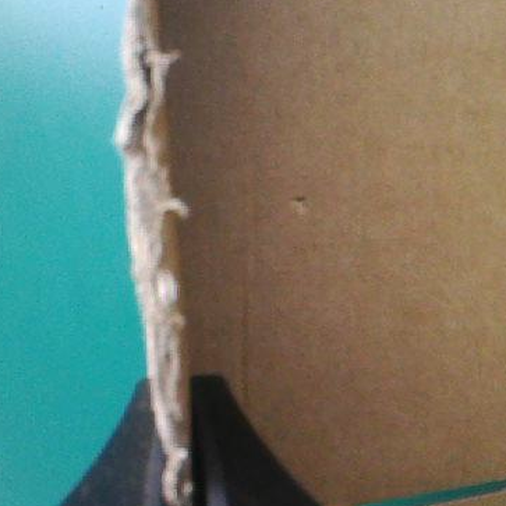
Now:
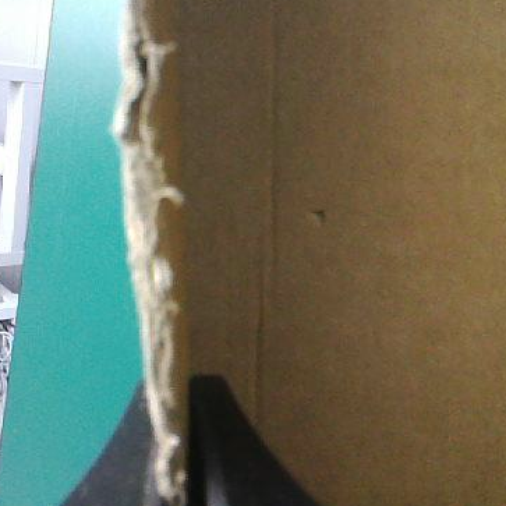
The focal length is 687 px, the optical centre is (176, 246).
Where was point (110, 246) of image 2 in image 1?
[11, 202]
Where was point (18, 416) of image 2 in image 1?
out of view
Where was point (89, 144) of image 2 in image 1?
out of view
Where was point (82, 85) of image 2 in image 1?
out of view
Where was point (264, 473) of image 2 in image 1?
on the gripper
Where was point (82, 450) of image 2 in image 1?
out of view
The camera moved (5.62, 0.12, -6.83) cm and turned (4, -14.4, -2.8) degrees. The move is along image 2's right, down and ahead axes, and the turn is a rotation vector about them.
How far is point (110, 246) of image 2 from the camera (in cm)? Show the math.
Same point in image 1: (11, 202)
Lens distortion: small
Without the rotation = (11, 202) rotated by (-4, 14.4, 2.8) degrees = (188, 247)
Disparity in x = 188 − 110 = 78 px
Pixels from centre = 188 − 176 = 12 px
Depth = (focal length × move right − pixels from centre × move ahead) / disparity = (687 × 5.62 − 12 × (-6.83)) / 78 = (3860.94 − (-81.96)) / 78 = 3942.9 / 78 = 50.6 cm
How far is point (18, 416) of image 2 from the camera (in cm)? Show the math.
Same point in image 1: out of view, so can't triangulate
Estimated depth ≈ 66.1 cm
